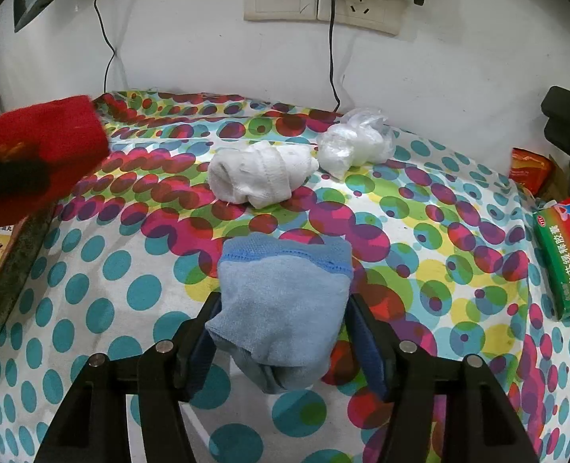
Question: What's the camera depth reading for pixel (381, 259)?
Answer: 0.143 meters

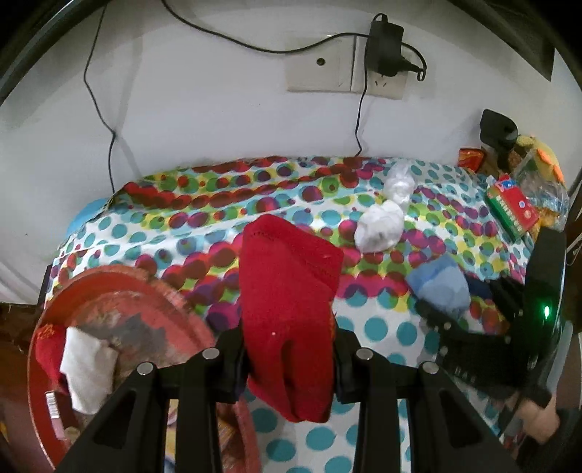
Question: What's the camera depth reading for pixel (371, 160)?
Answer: 0.325 meters

